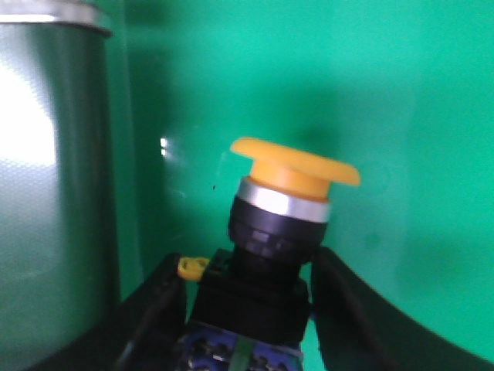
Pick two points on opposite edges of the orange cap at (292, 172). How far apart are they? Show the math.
Actual size ≈ 1.2 cm
Endpoints: (287, 193), (299, 151)
Apparent size = √((299 − 287)² + (193 − 151)²) = 44 px
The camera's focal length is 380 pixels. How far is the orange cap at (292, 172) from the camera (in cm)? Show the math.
Distance from the camera = focal length × actual size ÷ apparent size = 380 × 1.2 ÷ 44 = 10.4 cm
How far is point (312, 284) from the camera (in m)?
0.091
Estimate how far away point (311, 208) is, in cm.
10.2
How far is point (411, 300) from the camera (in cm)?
18.2
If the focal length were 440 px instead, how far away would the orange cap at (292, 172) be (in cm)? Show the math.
Distance from the camera = focal length × actual size ÷ apparent size = 440 × 1.2 ÷ 44 = 12.0 cm
